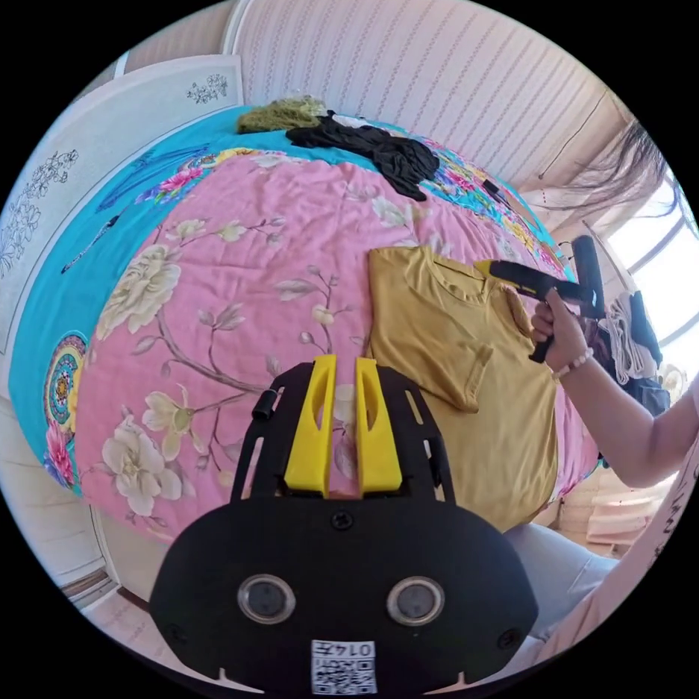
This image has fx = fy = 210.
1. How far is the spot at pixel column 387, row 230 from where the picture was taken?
Roughly 37.9 cm.
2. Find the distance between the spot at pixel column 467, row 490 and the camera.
Roughly 23.2 cm.
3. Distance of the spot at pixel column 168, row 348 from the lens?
Roughly 19.9 cm.
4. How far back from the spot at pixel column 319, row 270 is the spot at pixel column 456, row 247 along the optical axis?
Roughly 13.2 cm.
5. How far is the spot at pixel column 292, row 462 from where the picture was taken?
Roughly 6.4 cm.
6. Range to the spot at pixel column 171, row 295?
Roughly 22.9 cm.
